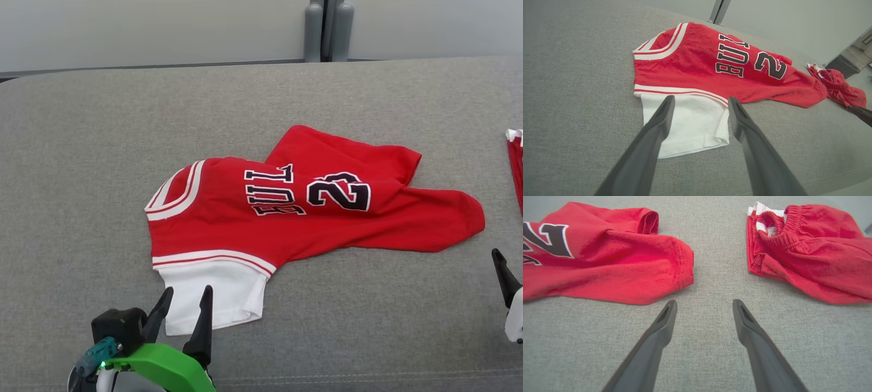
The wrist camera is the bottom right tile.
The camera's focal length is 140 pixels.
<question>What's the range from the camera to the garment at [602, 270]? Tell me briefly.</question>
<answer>The z-distance from the camera to the garment at [602, 270] is 16.6 cm.</answer>
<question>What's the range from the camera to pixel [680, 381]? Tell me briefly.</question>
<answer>The z-distance from the camera to pixel [680, 381] is 13.5 cm.</answer>
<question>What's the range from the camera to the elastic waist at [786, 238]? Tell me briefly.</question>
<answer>The z-distance from the camera to the elastic waist at [786, 238] is 14.1 cm.</answer>
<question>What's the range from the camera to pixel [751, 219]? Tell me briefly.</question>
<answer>The z-distance from the camera to pixel [751, 219] is 23.5 cm.</answer>
